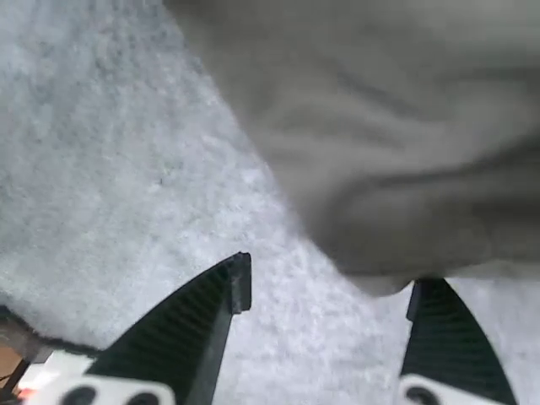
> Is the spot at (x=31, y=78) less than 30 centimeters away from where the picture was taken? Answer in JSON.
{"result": true}
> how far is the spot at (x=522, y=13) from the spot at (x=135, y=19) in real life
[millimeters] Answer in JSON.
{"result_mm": 94}
